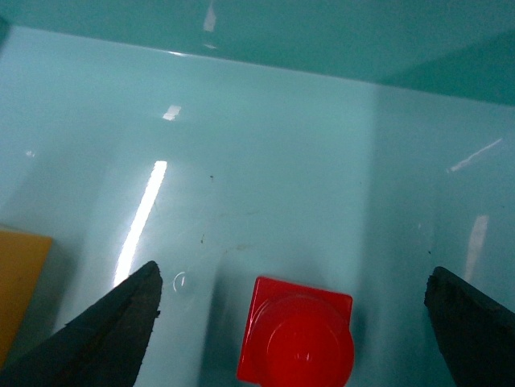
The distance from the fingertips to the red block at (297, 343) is 26 mm.
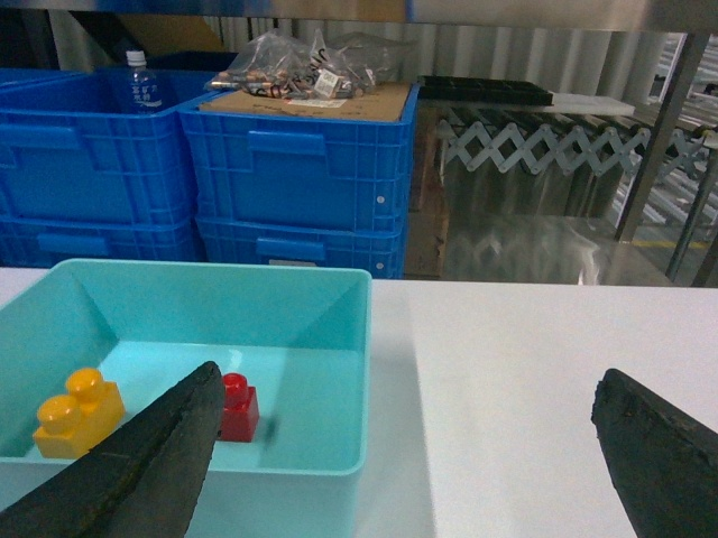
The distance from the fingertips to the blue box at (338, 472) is 170 mm.
